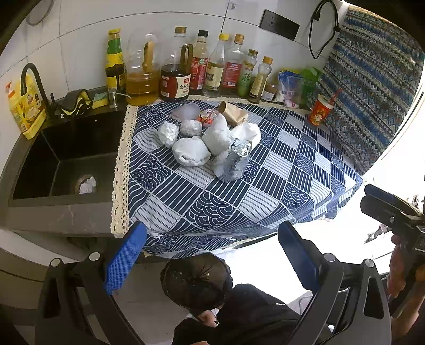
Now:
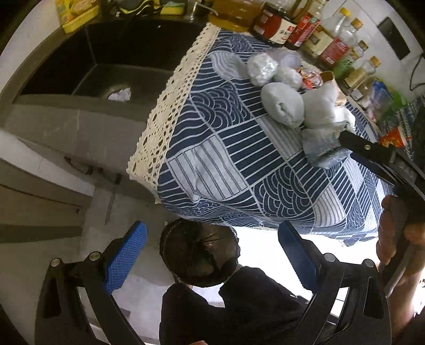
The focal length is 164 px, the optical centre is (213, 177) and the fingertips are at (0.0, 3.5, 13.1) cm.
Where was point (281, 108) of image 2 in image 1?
[184, 158]
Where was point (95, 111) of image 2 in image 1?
[79, 203]
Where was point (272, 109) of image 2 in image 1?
[180, 161]
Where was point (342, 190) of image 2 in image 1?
[268, 184]
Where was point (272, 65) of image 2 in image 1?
[172, 129]
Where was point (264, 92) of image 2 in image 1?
[173, 151]
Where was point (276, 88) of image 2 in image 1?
[178, 145]
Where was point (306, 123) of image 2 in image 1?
[213, 153]
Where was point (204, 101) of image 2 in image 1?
[139, 175]
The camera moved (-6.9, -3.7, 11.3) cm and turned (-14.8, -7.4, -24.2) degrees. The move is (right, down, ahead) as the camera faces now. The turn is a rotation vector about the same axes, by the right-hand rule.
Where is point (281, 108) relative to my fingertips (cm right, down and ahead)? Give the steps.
In image 1: (184, 158)
Lens distortion: too large to triangulate
Estimated depth: about 18.6 cm
Right of the camera: about 8.9 cm
Down from the camera: about -8.9 cm
From the fingertips = (right, down, depth) - fingertips = (8.9, -8.9, 18.6) - (0.0, 3.5, 13.1) = (8.9, -12.4, 5.5) cm
Would the fingertips close on that exact spot? no
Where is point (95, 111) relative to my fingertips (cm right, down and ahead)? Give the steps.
In image 1: (79, 203)
Lens distortion: too large to triangulate
Estimated depth: about 16.5 cm
Right of the camera: about -15.8 cm
Down from the camera: about -8.8 cm
From the fingertips = (right, down, depth) - fingertips = (-15.8, -8.8, 16.5) - (0.0, 3.5, 13.1) = (-15.8, -12.3, 3.4) cm
Would the fingertips close on that exact spot? no
